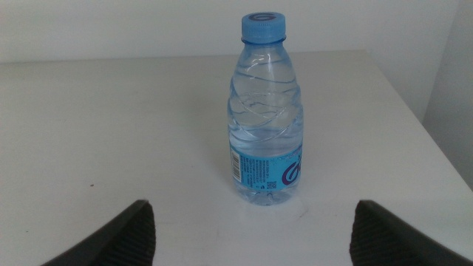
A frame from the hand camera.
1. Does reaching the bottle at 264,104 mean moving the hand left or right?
Right.
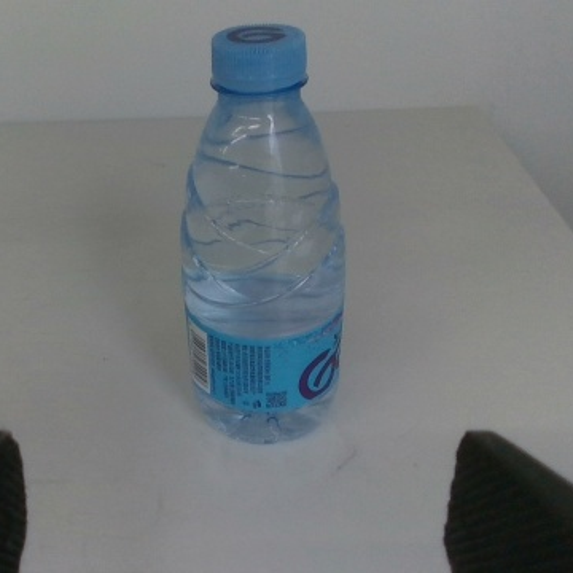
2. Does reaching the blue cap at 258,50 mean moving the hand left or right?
Right.
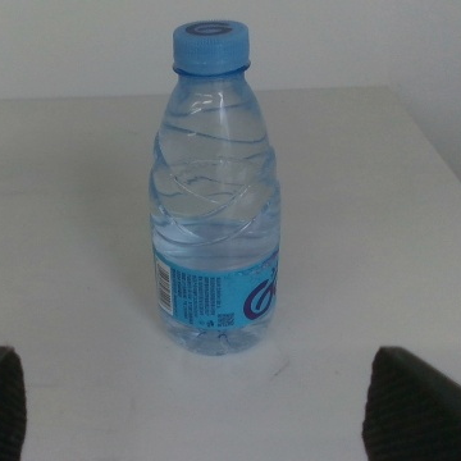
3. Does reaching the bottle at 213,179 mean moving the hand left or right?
Right.
